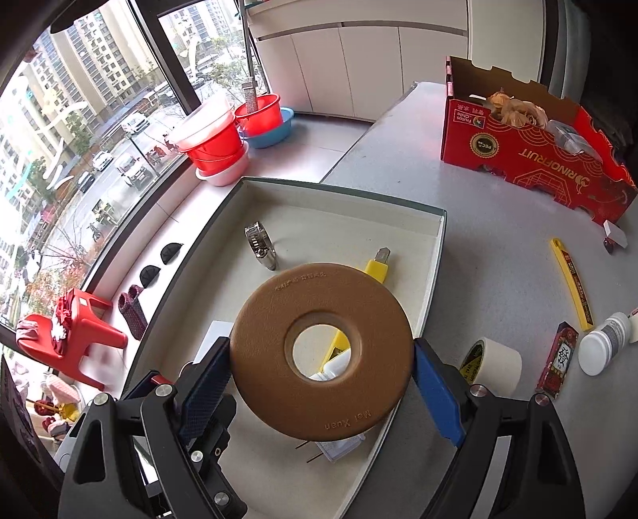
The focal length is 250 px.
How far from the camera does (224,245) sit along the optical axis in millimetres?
243

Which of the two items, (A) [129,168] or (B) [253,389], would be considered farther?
(A) [129,168]

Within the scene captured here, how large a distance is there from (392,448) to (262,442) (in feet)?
0.313

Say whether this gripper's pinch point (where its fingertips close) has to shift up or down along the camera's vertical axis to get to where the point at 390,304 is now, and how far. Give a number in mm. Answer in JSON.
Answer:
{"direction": "up", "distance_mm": 22}

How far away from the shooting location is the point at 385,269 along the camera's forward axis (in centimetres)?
18.7

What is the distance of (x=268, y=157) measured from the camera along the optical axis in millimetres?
1242

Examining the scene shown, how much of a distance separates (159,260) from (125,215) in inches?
25.76

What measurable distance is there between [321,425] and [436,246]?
155mm

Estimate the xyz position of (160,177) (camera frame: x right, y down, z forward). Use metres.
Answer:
(-0.930, -0.550, 1.123)

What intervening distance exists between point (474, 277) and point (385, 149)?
0.194 m

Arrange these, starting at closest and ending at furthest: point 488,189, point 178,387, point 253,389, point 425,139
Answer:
point 178,387, point 253,389, point 488,189, point 425,139

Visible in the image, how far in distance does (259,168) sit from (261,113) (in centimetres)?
31.8

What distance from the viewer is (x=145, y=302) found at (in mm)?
699

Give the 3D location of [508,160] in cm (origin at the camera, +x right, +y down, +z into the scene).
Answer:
(21.0, -12.7, 19.6)

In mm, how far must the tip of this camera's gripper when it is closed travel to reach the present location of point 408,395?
83

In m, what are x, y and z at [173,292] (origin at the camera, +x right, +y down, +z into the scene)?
(-0.137, 0.017, 0.197)

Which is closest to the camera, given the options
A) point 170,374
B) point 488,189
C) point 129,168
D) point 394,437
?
point 394,437

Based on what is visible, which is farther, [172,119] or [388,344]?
[172,119]

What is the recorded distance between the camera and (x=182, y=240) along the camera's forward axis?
108.2 centimetres

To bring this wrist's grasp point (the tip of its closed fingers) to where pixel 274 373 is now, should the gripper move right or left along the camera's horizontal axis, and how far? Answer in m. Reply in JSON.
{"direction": "left", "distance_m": 0.021}

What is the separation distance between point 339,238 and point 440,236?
0.088 metres

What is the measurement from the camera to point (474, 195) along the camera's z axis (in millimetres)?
220

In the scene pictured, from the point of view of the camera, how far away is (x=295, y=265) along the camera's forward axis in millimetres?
214

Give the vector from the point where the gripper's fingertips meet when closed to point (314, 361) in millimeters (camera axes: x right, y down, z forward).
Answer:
(-7, 28, 44)

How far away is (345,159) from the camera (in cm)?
27.8

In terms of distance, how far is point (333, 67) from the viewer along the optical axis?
3.008 ft

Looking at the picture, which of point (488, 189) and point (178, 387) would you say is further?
point (488, 189)
